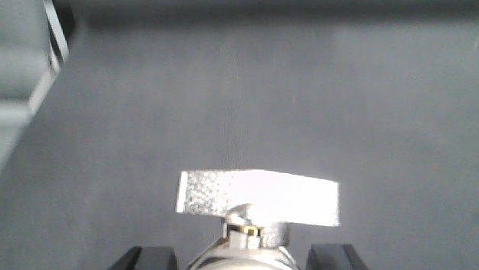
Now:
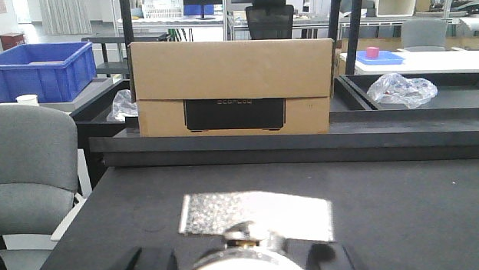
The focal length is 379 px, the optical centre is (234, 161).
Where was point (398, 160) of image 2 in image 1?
[421, 15]
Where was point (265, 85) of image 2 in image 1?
out of view
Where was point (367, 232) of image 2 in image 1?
[380, 99]
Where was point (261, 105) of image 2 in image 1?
out of view
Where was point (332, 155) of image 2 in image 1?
[346, 9]
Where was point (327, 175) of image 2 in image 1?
[338, 34]
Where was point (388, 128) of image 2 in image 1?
out of view
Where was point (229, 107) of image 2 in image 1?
out of view
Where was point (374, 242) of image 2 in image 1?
[388, 110]
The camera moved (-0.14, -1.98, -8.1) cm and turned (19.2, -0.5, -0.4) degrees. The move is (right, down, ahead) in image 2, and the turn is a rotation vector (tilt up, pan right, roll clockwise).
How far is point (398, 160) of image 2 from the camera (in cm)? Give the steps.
In image 1: (421, 15)
Lens distortion: small
With the camera's turn undone = (421, 15) rotated by (-19.2, 0.5, 0.4) degrees = (413, 150)
Shift in x = 413 - 398 = 15 px
Pixels from centre = 413 - 234 = 179 px
Depth = (focal length × move right - pixels from centre × move ahead) / shift = (379 × (-0.14) - 179 × (-8.1)) / 15 = (-53.06 - (-1449.9)) / 15 = 1396.84 / 15 = 93.1 cm
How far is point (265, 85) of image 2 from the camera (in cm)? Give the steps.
In image 1: out of view, so can't triangulate
Depth ≈ 87.5 cm
